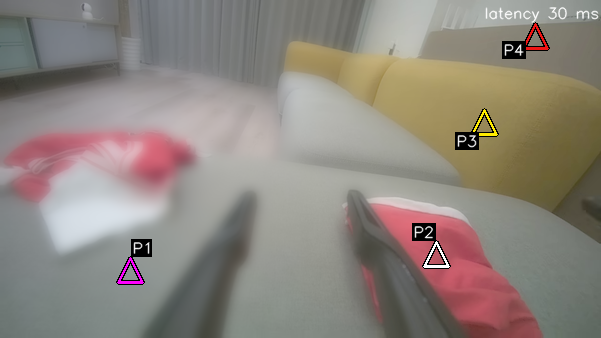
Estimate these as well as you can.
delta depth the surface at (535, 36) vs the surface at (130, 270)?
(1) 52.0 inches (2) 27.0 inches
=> 2
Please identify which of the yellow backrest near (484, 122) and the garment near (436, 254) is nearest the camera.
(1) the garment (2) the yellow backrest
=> 1
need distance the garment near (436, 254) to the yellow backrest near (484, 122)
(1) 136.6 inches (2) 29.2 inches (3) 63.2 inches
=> 2
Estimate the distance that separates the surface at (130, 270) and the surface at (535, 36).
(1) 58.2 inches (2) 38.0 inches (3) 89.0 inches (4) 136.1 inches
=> 1
